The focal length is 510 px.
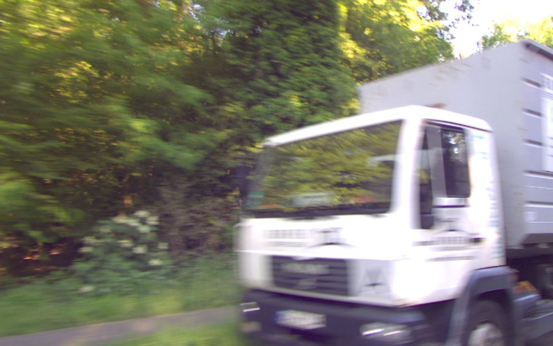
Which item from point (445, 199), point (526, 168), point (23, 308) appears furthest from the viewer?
point (23, 308)

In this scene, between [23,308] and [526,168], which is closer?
[526,168]

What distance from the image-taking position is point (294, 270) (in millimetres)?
4598

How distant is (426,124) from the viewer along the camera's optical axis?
4177 millimetres

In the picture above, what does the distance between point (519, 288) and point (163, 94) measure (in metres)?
9.23

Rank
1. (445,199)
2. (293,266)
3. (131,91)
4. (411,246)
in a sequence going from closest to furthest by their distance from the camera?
(411,246)
(445,199)
(293,266)
(131,91)

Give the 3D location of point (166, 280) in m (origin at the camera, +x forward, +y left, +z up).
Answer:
(9.90, 2.10, -2.00)

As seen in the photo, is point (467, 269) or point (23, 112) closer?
point (467, 269)

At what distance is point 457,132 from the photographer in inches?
194

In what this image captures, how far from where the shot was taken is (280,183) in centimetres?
573

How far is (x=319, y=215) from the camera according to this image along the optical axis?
4.44 meters

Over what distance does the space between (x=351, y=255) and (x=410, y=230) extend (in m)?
0.52

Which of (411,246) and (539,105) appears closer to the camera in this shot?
(411,246)

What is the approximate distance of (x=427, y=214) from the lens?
12.8 ft

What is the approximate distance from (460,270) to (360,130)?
144 centimetres

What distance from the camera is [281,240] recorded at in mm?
4800

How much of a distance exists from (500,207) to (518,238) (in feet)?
2.13

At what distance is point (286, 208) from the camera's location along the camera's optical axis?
4.88 metres

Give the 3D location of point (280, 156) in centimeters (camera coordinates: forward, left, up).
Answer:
(556, -6, 16)

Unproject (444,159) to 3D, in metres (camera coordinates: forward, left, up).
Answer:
(4.85, -1.62, 0.12)

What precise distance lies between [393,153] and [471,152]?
1901 mm

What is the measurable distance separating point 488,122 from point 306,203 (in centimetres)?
186

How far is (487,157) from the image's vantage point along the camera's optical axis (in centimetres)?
528
